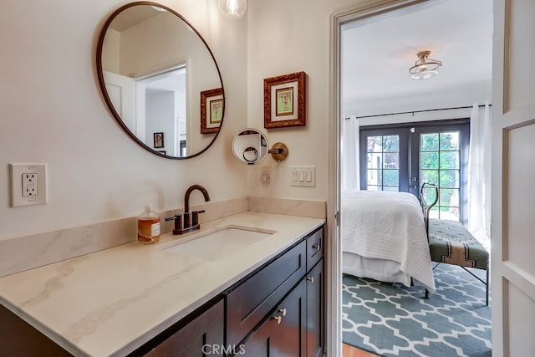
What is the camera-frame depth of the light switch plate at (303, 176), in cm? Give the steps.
Edge pixels: (290, 176), (315, 176)
True size across the line of sight ~ 14.8 cm
Size in pixels = 315 - 290 = 25 px
Focal length ~ 250 px
Depth = focal length * true size / size in pixels = 250 * 14.8 / 25 = 148.0 cm
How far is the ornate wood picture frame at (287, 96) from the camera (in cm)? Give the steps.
Edge pixels: (285, 74), (285, 127)
True size across the line of sight ~ 32.1 cm
Size in pixels = 127 - 74 = 53 px
Depth = focal length * true size / size in pixels = 250 * 32.1 / 53 = 151.4 cm
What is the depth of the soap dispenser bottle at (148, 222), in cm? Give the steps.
Edge pixels: (148, 205), (148, 244)
True size across the line of sight ~ 14.5 cm
Size in pixels = 244 - 205 = 39 px
Depth = focal length * true size / size in pixels = 250 * 14.5 / 39 = 92.9 cm
